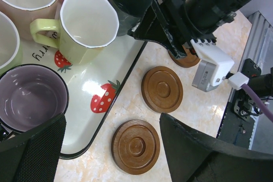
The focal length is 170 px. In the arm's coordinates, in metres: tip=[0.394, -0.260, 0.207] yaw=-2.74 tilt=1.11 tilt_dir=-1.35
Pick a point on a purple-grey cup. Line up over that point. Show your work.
Purple-grey cup: at (30, 97)
Where the gripper would land: (79, 124)
Gap right in the image: about -0.084 m
Gap up in the image: about 0.044 m
Image right, in the arm's axes = (cos(yaw), sin(yaw)) = (cos(-2.74), sin(-2.74)) = (-0.920, -0.391)
Image up, in the arm's axes = (-sin(yaw), cos(yaw)) = (0.391, -0.920)
Move = gap right * image right + gap up * image up = -0.084 * (-0.920, -0.391) + 0.044 * (0.391, -0.920) = (0.094, -0.008) m
Target = tip + move = (0.394, -0.260) + (0.094, -0.008) = (0.488, -0.268) m
Distance to move = sqrt(0.094^2 + (-0.008)^2) = 0.094 m
Already lined up (within 0.02 m)? 0.094 >= 0.02, so no
